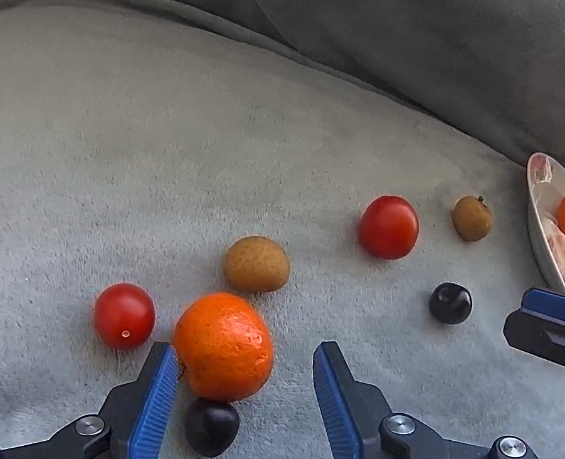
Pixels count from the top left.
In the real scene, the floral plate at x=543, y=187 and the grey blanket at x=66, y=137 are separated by 0.395 metres, point to point.
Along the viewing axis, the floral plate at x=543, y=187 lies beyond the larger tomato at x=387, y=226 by 0.125 metres.
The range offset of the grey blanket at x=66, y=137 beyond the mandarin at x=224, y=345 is 0.044 metres.
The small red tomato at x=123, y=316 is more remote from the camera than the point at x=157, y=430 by 0.044 metres.
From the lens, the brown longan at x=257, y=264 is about 0.159 metres away.
